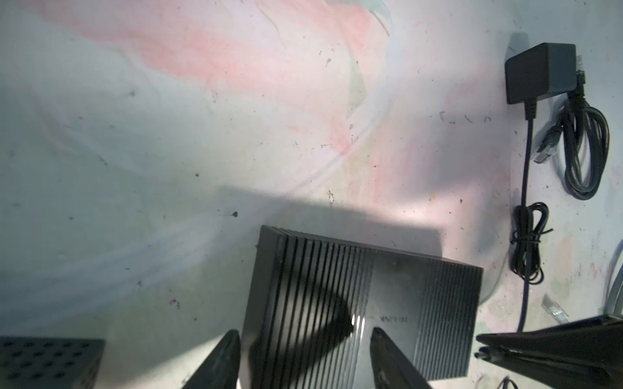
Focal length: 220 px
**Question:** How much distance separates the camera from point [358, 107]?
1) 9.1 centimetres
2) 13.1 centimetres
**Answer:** 2

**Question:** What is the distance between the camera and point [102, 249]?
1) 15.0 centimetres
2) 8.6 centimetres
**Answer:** 2

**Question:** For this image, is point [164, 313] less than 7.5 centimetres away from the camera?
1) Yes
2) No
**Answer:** 2

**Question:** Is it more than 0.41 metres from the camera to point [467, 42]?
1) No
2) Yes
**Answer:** 1

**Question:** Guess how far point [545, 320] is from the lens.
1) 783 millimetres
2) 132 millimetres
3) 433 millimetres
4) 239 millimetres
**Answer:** 4

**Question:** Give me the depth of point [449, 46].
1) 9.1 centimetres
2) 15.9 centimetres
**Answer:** 2

